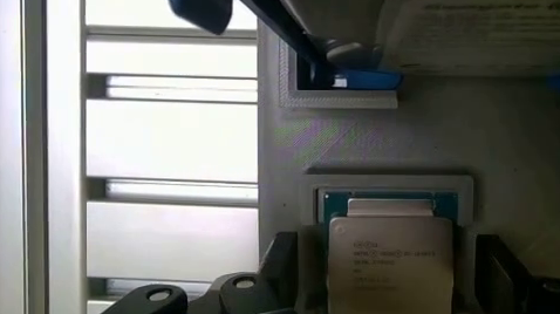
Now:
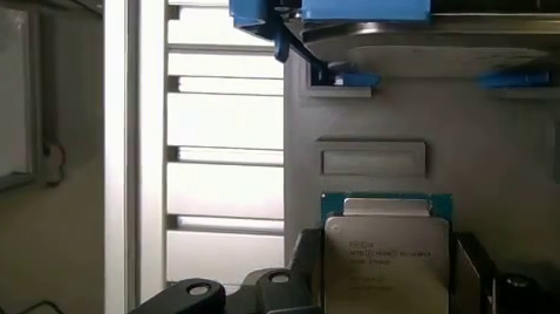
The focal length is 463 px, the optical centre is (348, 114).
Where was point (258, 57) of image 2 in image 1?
[220, 47]
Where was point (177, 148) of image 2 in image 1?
[104, 180]
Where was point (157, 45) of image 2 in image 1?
[70, 25]
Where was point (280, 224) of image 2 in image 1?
hidden
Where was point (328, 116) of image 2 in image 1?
[323, 137]
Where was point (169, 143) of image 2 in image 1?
[90, 169]
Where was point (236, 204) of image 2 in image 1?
[190, 262]
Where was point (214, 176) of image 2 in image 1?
[158, 221]
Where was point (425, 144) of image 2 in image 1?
[471, 176]
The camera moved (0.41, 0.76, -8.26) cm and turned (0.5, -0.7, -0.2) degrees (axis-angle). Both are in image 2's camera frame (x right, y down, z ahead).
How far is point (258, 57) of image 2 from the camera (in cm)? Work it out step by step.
Match in image 1: (220, 47)
Lens distortion: small
With the camera's turn undone = (220, 47) rotated by (-0.5, 0.7, 0.2) degrees = (226, 51)
Parallax in x = 226 - 258 = -32 px
Pixels from centre = 226 - 348 = -122 px
Depth = (focal length * move right - pixels from centre * move ahead) / parallax = (463 * 0.41 - (-122) * (-8.26)) / (-32) = (189.83 - 1007.72) / (-32) = -817.89 / (-32) = 25.6 cm
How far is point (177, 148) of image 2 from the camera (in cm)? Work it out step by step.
Match in image 1: (104, 180)
Lens distortion: small
With the camera's turn undone = (104, 180) rotated by (-0.5, 0.7, 0.2) degrees = (111, 183)
Parallax in x = 111 - 177 = -66 px
Pixels from centre = 111 - 348 = -237 px
Depth = (focal length * move right - pixels from centre * move ahead) / parallax = (463 * 0.41 - (-237) * (-8.26)) / (-66) = (189.83 - 1957.62) / (-66) = -1767.79 / (-66) = 26.8 cm
